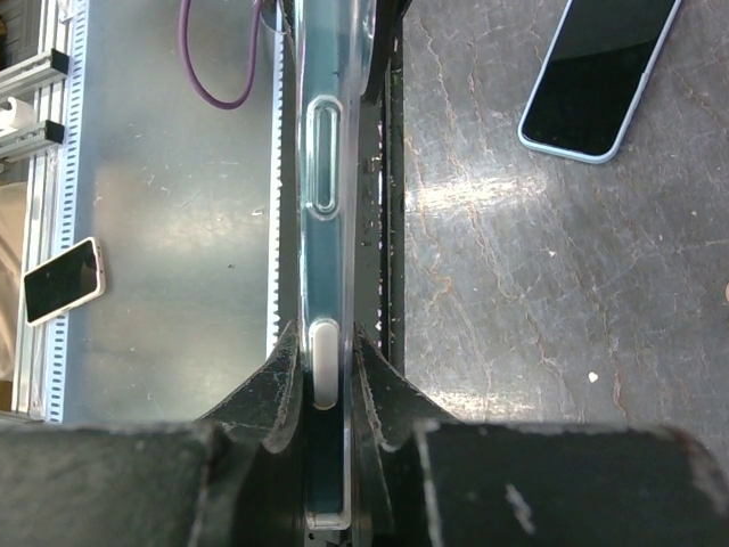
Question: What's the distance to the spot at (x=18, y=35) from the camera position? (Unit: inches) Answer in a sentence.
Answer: The depth of the spot at (x=18, y=35) is 91.1 inches.

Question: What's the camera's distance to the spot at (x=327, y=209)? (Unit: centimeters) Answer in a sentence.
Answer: Relative to the camera, the spot at (x=327, y=209) sits at a depth of 8.8 centimeters.

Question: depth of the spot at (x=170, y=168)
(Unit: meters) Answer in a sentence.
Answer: The estimated depth of the spot at (x=170, y=168) from the camera is 0.589 meters.

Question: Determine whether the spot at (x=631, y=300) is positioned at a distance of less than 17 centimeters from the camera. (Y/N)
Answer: N

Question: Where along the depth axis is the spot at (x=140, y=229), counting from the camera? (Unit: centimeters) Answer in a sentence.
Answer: From where the picture was taken, the spot at (x=140, y=229) is about 60.1 centimeters away.

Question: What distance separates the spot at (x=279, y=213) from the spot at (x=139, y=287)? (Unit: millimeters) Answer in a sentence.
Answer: As the crow flies, the spot at (x=279, y=213) to the spot at (x=139, y=287) is 222 millimeters.

